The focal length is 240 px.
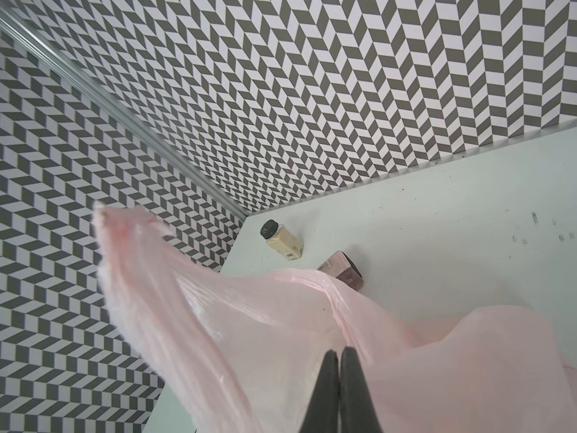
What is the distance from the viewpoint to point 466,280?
0.31 metres

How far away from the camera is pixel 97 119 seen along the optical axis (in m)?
0.72

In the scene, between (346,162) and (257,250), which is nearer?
(346,162)

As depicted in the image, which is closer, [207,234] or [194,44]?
[194,44]

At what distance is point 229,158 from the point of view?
0.72m

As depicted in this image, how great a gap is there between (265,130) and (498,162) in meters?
0.48

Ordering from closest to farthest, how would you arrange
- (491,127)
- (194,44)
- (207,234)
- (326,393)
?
(326,393) < (491,127) < (194,44) < (207,234)

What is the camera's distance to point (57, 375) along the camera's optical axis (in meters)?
0.60

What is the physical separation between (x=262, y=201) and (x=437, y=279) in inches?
23.77

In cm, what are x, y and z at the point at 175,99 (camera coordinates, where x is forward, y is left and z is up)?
(62.0, 25.3, 25.2)

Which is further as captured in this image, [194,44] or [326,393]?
[194,44]

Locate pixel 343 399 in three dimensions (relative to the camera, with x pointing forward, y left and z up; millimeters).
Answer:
(64, -15, -47)

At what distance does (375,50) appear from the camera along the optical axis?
39.0 cm

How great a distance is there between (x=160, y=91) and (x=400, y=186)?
58.0 centimetres

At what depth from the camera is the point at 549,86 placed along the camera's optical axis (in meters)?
0.33

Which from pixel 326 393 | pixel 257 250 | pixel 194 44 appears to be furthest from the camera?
pixel 257 250

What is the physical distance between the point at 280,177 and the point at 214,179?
24.6 centimetres

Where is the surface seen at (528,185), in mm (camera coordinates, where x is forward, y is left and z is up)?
(319, -370, 47)

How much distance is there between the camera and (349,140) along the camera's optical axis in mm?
531

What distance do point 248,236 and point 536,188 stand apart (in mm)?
709

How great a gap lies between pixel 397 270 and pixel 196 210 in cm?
68.4

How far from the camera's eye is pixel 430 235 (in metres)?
0.38

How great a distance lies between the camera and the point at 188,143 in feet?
2.40
